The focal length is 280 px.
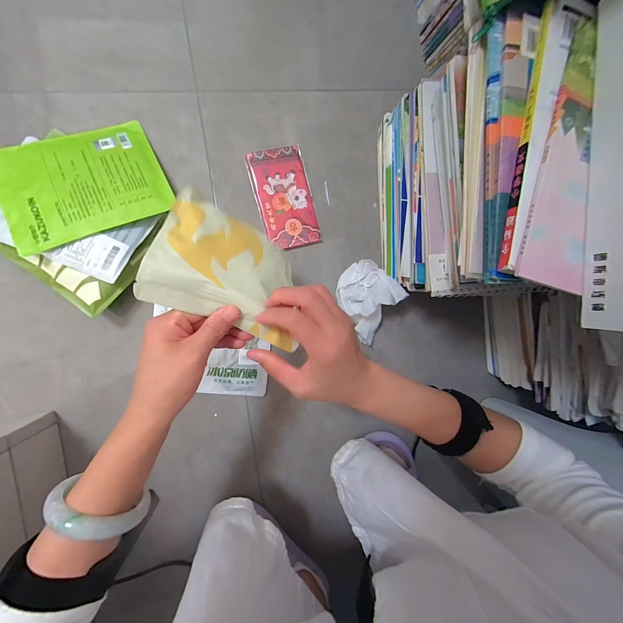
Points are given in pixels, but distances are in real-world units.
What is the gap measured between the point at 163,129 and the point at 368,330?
48.1 cm

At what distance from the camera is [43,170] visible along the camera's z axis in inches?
15.46

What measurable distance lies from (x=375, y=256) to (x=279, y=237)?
18.7 centimetres

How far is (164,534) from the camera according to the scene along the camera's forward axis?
0.456 m

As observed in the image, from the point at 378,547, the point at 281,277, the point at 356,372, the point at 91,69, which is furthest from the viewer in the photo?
the point at 91,69

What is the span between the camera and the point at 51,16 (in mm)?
421

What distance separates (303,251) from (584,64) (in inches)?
14.98

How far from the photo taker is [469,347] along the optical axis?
573 mm

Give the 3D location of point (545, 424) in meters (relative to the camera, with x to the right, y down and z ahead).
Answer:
(0.387, 0.188, 0.459)

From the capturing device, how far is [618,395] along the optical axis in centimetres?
35.8

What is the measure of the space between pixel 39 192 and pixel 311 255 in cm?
40.0

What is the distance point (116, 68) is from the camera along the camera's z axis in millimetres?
445

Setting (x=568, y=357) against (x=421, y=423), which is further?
(x=568, y=357)

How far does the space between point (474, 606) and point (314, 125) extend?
61.3 centimetres

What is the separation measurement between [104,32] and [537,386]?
0.919m

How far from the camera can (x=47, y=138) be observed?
16.22 inches

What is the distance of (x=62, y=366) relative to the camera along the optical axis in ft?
1.418

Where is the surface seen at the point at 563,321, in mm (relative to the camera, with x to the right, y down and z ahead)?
(372, 15, 409)

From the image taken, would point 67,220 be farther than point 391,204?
No

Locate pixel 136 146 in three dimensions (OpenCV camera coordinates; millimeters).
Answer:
(-270, -255, 429)

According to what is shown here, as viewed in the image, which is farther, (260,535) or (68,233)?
(68,233)

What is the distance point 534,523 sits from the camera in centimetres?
20.4

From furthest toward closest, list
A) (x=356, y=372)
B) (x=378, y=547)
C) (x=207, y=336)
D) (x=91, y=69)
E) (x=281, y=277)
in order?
(x=91, y=69) > (x=378, y=547) > (x=281, y=277) > (x=356, y=372) > (x=207, y=336)
